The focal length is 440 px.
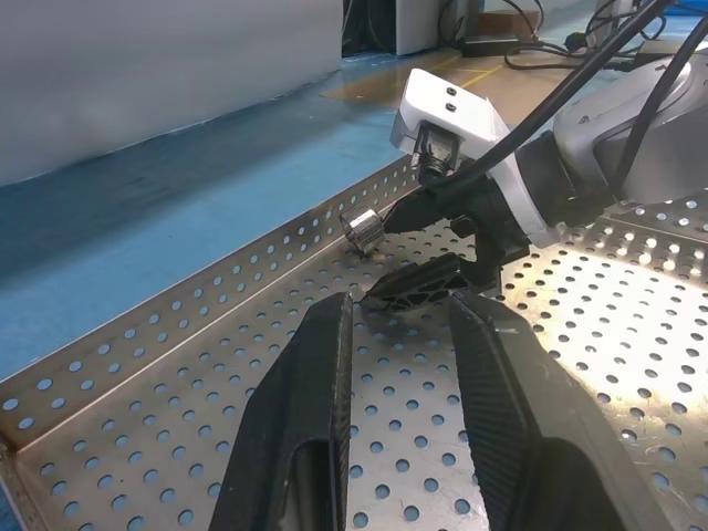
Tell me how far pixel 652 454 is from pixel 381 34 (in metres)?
0.900

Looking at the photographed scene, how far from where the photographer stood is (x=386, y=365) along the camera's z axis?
23.1cm

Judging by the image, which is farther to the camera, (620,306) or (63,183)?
(63,183)

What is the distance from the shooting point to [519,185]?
8.43 inches

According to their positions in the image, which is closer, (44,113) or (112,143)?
(44,113)

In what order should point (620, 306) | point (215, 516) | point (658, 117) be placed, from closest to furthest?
point (215, 516), point (658, 117), point (620, 306)

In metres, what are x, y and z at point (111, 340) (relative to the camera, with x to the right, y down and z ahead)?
(-0.129, 0.037, 0.227)

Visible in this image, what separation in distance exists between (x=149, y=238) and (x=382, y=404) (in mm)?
248

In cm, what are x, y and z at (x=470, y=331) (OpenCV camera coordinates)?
(2.2, 1.2, 8.2)

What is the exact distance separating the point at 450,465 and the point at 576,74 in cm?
16.8

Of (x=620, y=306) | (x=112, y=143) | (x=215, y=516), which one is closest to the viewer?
(x=215, y=516)

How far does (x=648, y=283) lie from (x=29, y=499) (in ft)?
1.135

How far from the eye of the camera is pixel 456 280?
247mm

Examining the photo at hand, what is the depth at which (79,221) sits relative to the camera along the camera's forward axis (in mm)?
384

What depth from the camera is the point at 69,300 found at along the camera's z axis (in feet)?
0.964

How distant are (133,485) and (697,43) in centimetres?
29.0

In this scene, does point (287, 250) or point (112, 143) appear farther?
point (112, 143)

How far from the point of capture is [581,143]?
0.197 metres

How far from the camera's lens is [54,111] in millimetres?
448

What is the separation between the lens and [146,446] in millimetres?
200

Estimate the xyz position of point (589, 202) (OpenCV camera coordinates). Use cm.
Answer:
(11.5, -3.3, 21.1)

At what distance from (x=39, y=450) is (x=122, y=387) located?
0.044 m

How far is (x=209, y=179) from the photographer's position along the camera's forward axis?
0.444 meters
